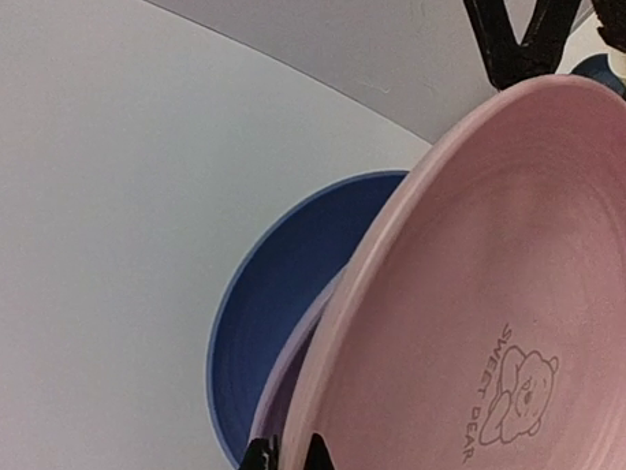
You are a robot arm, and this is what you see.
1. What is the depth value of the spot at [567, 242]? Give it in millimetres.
146 millimetres.
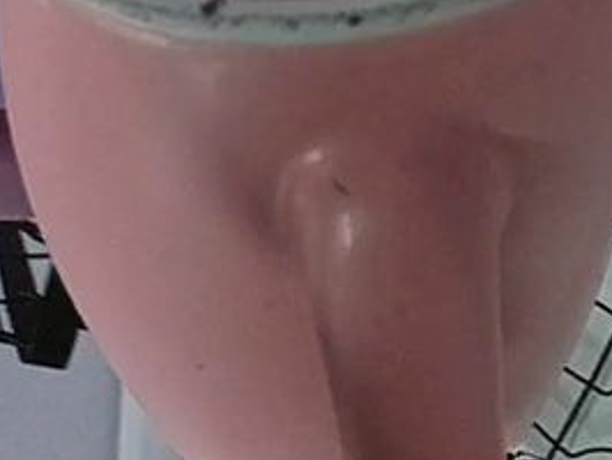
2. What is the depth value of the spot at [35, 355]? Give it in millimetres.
310 millimetres.
